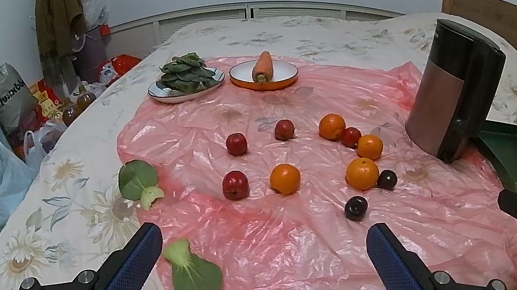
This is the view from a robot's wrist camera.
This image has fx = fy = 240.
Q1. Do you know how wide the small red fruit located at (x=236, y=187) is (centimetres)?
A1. around 3.3cm

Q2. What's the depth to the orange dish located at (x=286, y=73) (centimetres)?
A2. around 58.9cm

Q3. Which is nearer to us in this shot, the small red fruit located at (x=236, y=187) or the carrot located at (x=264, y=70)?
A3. the small red fruit

